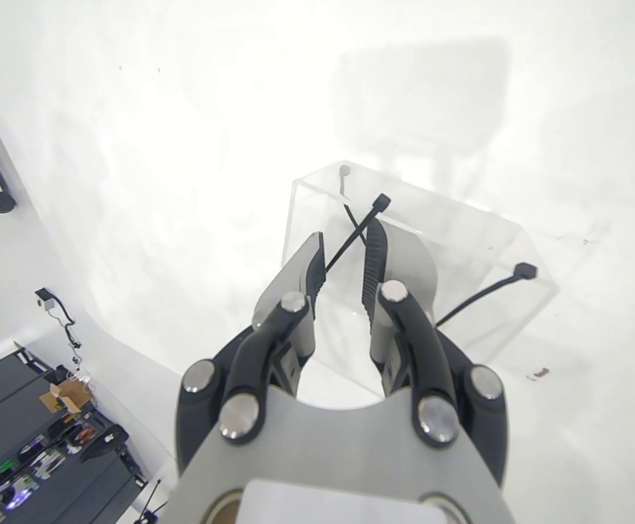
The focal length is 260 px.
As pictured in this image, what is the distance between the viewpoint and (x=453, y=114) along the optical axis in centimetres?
9.3

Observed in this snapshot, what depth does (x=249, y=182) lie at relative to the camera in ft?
0.524

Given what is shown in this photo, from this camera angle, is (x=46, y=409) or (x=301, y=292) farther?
(x=46, y=409)

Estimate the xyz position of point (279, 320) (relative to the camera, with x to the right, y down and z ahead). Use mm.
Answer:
(-11, 17, 86)

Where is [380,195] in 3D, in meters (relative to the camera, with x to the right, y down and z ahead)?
(0.030, -0.033, 0.120)

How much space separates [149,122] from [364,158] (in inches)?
5.87

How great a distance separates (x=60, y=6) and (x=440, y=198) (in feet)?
0.844

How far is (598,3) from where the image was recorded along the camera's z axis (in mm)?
62

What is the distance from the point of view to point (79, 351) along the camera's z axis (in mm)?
3326

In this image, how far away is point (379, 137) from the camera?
11.1cm

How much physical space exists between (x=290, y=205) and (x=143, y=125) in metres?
0.119

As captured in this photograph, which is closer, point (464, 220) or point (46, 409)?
point (464, 220)

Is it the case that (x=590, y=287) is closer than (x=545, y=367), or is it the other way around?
(x=590, y=287)

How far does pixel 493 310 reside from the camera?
12.7cm

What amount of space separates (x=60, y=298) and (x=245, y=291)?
3.433 metres

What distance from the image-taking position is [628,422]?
124 mm

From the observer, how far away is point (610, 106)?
7.2 centimetres
